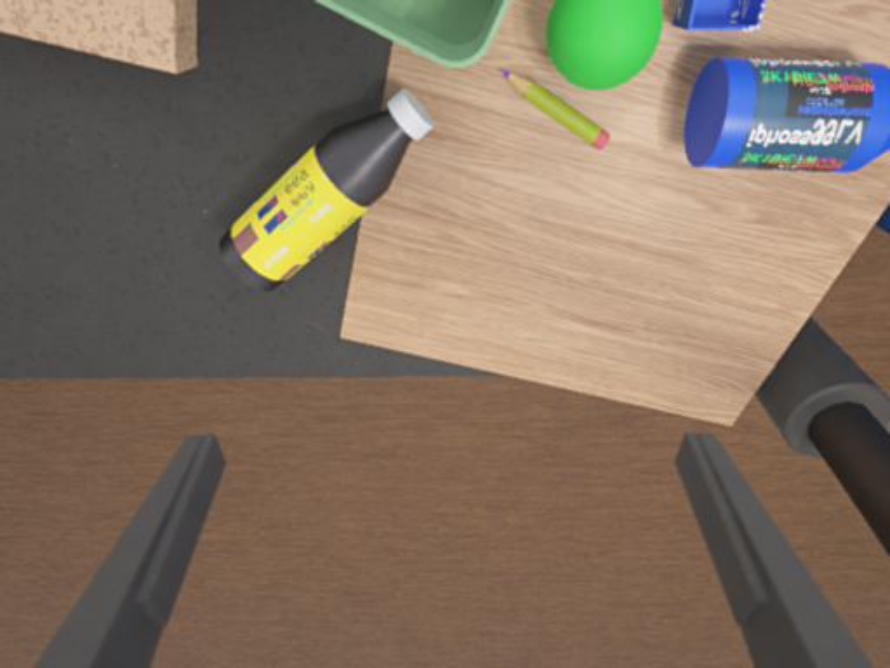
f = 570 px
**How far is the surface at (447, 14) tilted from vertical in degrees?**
90

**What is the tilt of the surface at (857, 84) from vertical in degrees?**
43

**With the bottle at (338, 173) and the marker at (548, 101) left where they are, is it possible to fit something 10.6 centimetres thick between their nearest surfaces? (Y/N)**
N

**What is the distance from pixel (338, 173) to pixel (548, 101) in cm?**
14.8

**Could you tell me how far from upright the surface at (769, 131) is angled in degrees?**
86

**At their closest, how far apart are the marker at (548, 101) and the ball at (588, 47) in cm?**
1.9

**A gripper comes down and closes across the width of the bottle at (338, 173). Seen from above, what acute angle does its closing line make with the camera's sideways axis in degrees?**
46

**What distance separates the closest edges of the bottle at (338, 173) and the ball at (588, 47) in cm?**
8.4

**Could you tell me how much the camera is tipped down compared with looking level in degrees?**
57

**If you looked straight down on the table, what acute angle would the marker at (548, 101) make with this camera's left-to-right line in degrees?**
31

